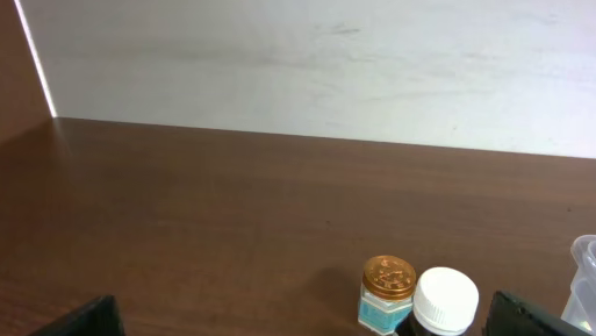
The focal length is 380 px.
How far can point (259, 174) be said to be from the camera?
20.43 inches

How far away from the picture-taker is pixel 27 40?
63.9cm

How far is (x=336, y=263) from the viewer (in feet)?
1.193

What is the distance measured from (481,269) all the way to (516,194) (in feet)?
0.569

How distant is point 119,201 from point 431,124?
0.465m

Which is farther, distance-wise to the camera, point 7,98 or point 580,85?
point 7,98

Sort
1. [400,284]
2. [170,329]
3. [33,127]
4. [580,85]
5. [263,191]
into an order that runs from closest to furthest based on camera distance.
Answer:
1. [400,284]
2. [170,329]
3. [263,191]
4. [580,85]
5. [33,127]

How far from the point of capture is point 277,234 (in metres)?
0.403

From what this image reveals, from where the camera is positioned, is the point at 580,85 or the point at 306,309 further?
the point at 580,85

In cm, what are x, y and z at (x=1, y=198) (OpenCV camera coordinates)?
(-35.9, 3.7, 46.2)

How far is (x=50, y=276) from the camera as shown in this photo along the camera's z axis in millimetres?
345

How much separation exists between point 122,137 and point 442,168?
0.507 meters

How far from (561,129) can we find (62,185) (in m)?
0.718

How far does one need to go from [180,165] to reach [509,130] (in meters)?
0.503

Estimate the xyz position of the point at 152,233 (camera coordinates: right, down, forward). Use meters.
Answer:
(-0.154, 0.070, 0.404)

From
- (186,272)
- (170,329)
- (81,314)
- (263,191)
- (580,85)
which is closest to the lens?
(81,314)

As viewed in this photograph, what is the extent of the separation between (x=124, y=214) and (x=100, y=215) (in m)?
0.027

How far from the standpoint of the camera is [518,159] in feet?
1.882

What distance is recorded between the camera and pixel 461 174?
52.5 cm

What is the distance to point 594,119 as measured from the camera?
1.811 ft

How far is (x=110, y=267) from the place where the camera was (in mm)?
356

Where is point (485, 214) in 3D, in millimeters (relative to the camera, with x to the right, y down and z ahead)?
(223, 55, 439)

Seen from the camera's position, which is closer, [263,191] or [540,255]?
[540,255]
